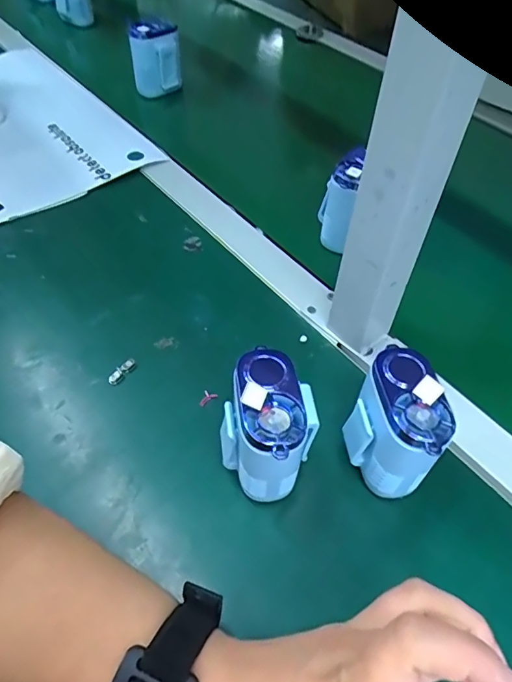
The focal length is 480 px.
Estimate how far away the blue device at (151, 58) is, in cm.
63.5
